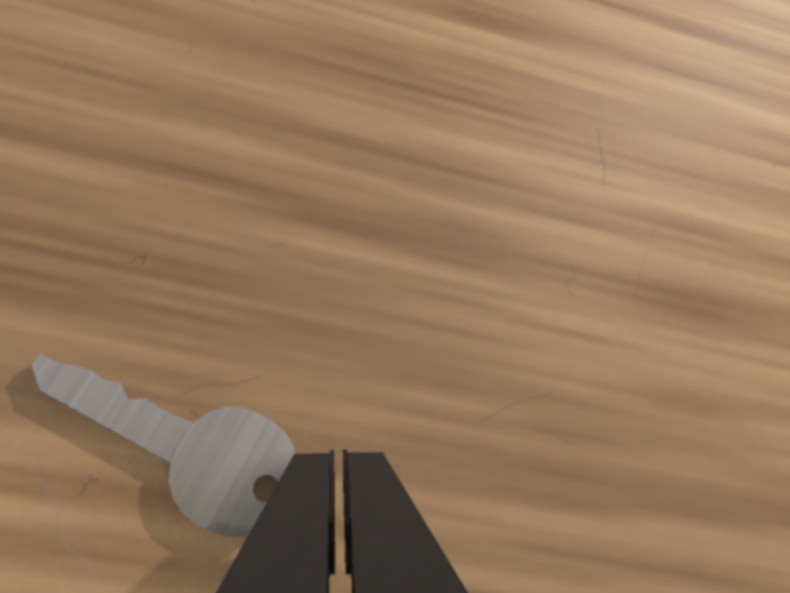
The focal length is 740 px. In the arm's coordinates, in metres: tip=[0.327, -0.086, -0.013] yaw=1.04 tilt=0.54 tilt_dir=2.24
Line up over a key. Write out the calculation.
Key: at (193, 450)
Where the gripper would land: (322, 474)
Offset right in the image ≈ -0.020 m
Offset up in the image ≈ 0.003 m
Image right, in the arm's axes = (cos(yaw), sin(yaw)) = (cos(1.04), sin(1.04)) = (0.506, 0.862)
Image up, in the arm's axes = (-sin(yaw), cos(yaw)) = (-0.862, 0.506)
Move = offset right × image right + offset up × image up = -0.020 × (0.506, 0.862) + 0.003 × (-0.862, 0.506) = (-0.013, -0.016) m
Target = tip + move = (0.327, -0.086) + (-0.013, -0.016) = (0.314, -0.102) m
Distance to move = √((-0.013)² + (-0.016)²) = 0.021 m
Lined up before moving (within 0.02 m)? 0.021 ≥ 0.02, so no
